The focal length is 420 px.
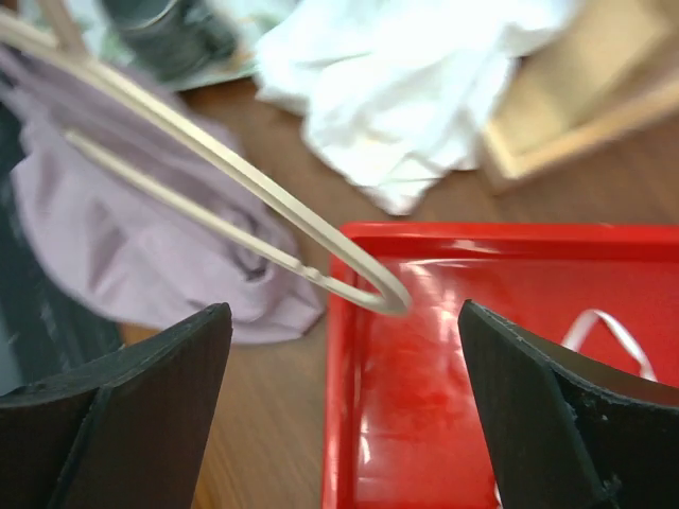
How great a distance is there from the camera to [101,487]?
73 mm

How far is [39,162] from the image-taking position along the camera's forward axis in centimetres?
42.4

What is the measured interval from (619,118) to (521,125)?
0.082 m

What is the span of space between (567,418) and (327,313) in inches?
13.18

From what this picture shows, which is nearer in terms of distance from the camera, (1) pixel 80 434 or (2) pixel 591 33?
(1) pixel 80 434

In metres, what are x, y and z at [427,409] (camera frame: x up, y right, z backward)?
(-0.137, 0.073, -0.383)

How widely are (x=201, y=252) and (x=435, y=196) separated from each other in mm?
227

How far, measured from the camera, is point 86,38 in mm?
455

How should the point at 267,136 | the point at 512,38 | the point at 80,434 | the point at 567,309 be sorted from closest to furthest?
the point at 80,434, the point at 512,38, the point at 567,309, the point at 267,136

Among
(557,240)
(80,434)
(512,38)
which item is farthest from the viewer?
(512,38)

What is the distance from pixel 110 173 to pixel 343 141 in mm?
220

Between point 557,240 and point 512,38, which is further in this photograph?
point 512,38

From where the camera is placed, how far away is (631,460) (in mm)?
60

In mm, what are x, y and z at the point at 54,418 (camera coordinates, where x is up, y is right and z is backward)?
(-23, -43, -60)

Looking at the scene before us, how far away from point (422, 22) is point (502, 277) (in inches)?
9.08

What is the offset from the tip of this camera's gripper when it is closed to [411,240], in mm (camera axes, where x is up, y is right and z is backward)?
(35, 52, -186)

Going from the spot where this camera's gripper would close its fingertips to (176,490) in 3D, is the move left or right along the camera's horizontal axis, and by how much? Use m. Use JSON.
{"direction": "left", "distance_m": 0.041}

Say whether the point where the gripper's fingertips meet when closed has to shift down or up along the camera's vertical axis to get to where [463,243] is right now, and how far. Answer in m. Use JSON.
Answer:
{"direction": "up", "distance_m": 0.032}

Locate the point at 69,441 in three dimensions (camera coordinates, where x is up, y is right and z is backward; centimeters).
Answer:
(-2.8, -4.3, -6.3)

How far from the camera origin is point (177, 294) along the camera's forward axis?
377 mm

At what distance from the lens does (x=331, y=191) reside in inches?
16.44

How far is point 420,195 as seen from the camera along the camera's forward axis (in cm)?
39.8

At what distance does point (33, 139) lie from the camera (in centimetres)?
42.1

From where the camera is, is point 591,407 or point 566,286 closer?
point 591,407

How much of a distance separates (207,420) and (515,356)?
9.0cm

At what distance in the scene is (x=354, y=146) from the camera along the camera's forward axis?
40.2 cm

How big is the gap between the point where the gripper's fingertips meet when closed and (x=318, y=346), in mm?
263
